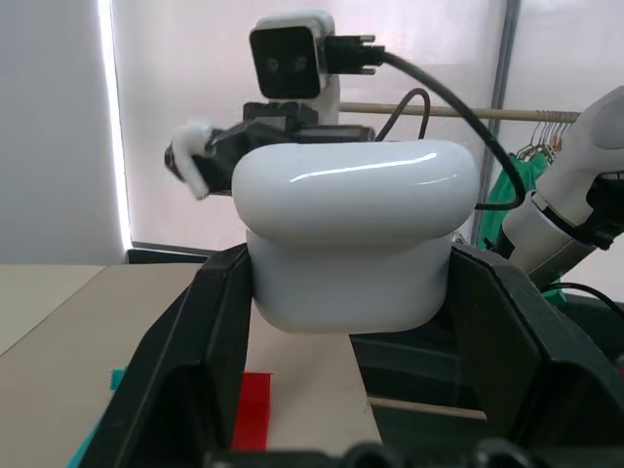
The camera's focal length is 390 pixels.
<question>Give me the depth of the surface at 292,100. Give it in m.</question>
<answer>It's 0.213 m away.</answer>
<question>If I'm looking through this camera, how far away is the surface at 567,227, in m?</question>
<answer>The depth is 0.298 m.</answer>
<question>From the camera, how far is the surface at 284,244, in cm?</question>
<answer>Approximately 8.7 cm.</answer>
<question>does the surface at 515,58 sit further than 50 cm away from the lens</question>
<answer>Yes.</answer>
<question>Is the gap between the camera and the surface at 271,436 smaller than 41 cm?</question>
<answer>Yes.</answer>
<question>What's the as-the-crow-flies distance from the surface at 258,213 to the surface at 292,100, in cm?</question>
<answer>15.1 cm</answer>
